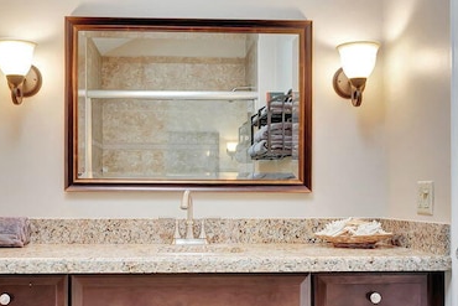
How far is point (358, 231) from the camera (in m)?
2.262
